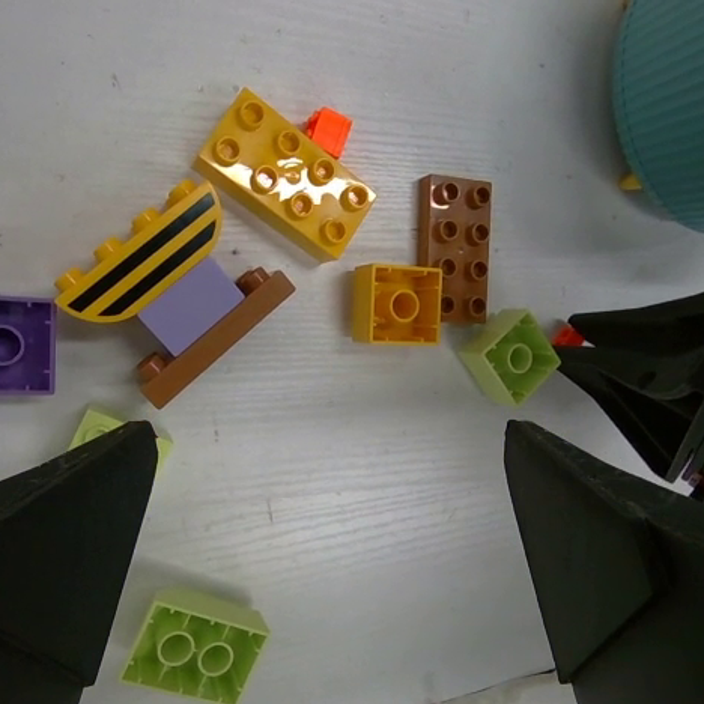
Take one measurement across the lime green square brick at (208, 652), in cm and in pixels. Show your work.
True span ≈ 4.5 cm
Opposite edges: (142, 630), (253, 667)
Apparent span = √((253 − 142)² + (667 − 630)²) = 117 px
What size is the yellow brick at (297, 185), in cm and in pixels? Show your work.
True span ≈ 6.2 cm
Opposite edges: (218, 127), (356, 229)
Apparent span = √((356 − 218)² + (229 − 127)²) = 172 px
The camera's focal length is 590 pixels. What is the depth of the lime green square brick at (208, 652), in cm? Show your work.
Distance from the camera = focal length × true span ÷ apparent span = 590 × 4.5 ÷ 117 = 22.7 cm
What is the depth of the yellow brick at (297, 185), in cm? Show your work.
Distance from the camera = focal length × true span ÷ apparent span = 590 × 6.2 ÷ 172 = 21.3 cm
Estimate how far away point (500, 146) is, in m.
0.273
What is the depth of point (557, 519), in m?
0.114
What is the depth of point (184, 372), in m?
0.198
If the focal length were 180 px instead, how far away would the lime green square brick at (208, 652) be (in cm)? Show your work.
Distance from the camera = focal length × true span ÷ apparent span = 180 × 4.5 ÷ 117 = 6.9 cm
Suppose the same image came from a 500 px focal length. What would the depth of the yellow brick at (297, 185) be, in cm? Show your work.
Distance from the camera = focal length × true span ÷ apparent span = 500 × 6.2 ÷ 172 = 18.0 cm
